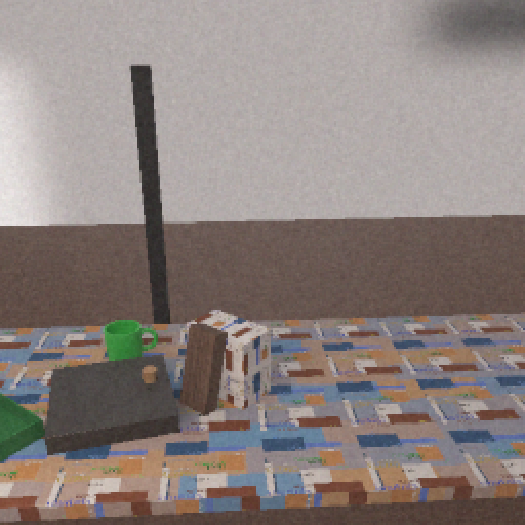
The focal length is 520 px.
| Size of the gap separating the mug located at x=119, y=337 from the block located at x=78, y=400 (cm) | 3.2 centimetres |
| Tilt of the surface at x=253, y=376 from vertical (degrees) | 0 deg |
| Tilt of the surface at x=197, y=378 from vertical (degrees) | 13 deg |
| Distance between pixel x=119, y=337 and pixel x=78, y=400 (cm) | 17.9 centimetres |
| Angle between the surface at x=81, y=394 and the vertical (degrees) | 90 deg |
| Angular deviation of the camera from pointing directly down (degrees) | 70 deg |
